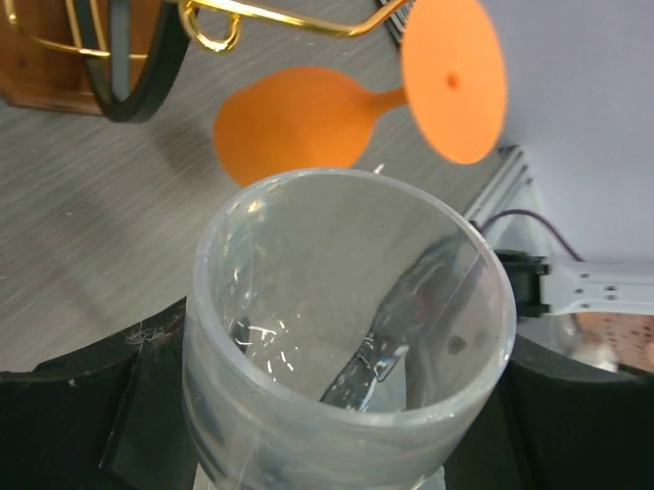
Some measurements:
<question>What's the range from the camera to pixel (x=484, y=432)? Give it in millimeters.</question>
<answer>~85 millimetres</answer>
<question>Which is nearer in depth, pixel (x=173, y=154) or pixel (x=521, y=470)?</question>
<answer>Pixel (x=521, y=470)</answer>
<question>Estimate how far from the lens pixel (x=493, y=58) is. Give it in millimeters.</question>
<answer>~185 millimetres</answer>
